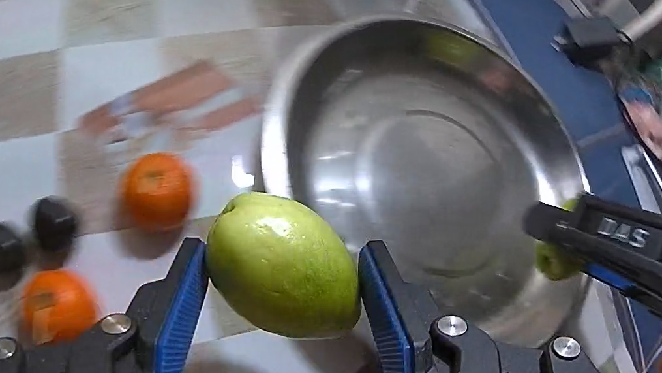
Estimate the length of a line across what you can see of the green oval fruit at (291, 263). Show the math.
Real size ≈ 3.8 cm
Endpoints: (249, 321), (323, 219)
Size in the image = √((323 − 249)² + (321 − 219)²) = 126 px
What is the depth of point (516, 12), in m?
0.37
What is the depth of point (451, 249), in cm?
21.7
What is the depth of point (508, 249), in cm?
22.2
